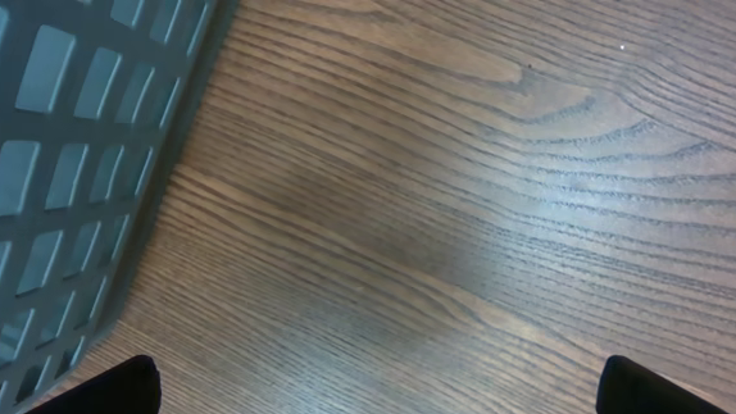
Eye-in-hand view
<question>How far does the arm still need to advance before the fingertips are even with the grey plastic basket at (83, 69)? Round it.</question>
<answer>Looks like 0.08 m.</answer>
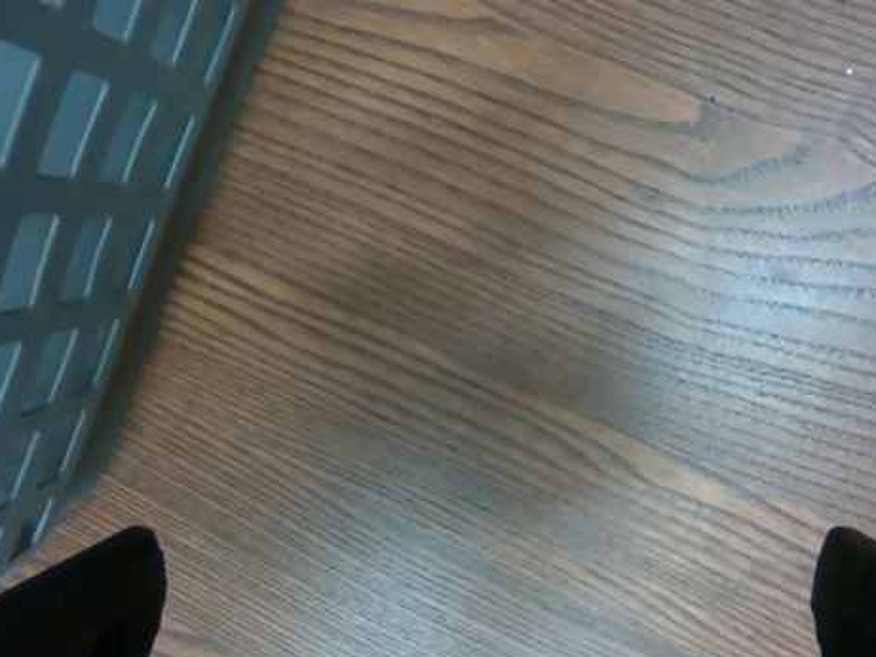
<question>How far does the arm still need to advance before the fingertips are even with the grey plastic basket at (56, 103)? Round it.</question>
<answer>Looks like 0.08 m.</answer>
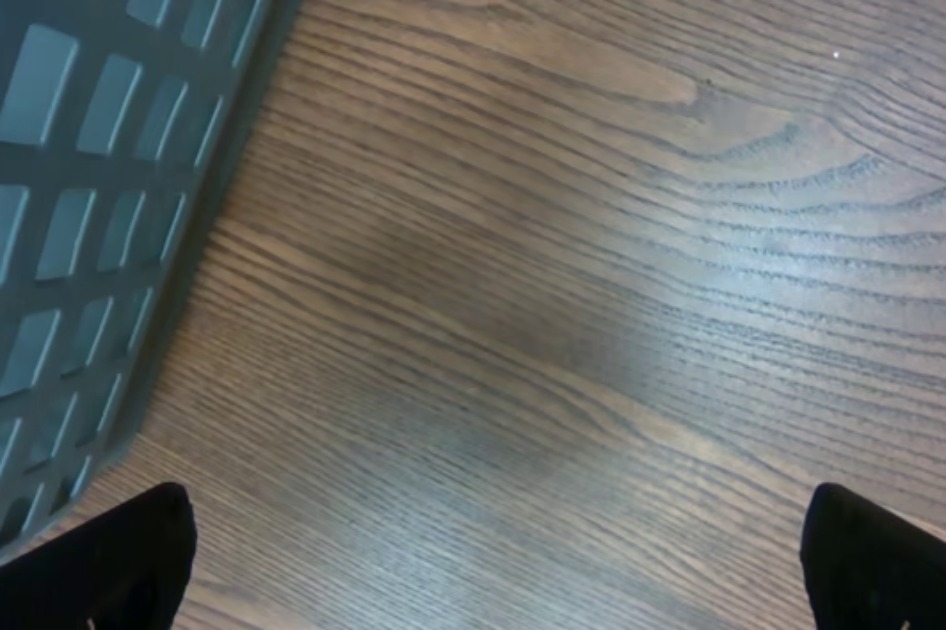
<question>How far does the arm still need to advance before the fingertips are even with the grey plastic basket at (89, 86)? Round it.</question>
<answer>Looks like 0.08 m.</answer>
